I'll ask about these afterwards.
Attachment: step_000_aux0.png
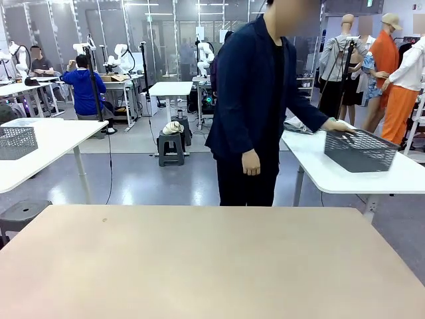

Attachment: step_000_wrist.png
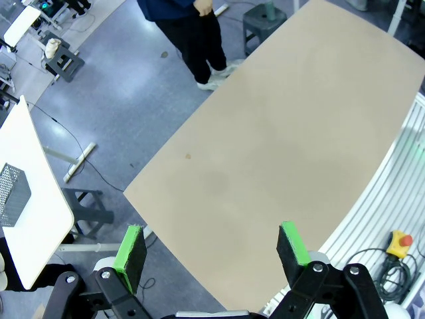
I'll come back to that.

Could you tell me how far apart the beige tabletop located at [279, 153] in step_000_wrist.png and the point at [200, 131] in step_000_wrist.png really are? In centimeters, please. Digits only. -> 27.3
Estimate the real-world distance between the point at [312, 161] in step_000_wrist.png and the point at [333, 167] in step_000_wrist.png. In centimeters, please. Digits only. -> 6.7
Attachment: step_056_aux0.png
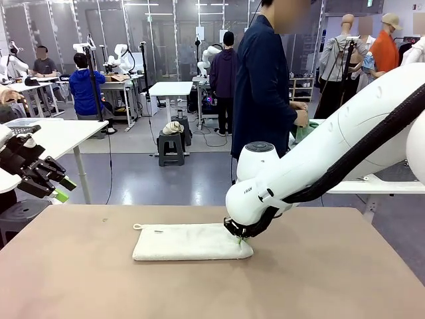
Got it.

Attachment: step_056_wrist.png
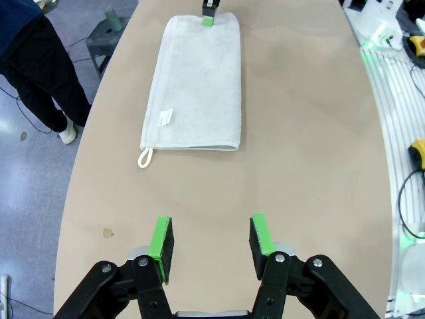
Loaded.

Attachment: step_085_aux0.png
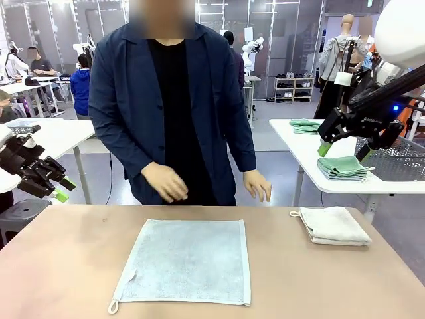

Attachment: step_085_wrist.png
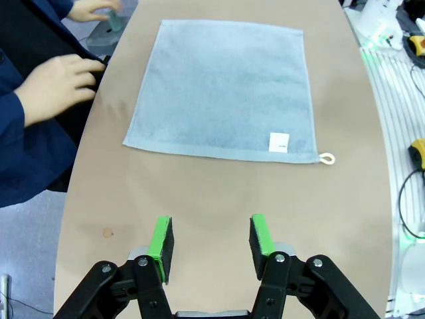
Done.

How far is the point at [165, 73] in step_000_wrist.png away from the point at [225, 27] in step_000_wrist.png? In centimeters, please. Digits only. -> 74.0
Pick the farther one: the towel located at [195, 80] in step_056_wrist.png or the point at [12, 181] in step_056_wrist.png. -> point at [12, 181] in step_056_wrist.png
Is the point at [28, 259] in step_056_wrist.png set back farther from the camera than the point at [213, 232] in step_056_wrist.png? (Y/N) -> Y
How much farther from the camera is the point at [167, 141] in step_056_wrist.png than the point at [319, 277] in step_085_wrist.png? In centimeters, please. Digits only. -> 32.3
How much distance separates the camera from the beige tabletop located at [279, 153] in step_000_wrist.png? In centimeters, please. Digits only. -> 71.6
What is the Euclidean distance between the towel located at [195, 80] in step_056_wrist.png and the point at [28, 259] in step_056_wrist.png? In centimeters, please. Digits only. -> 159.9
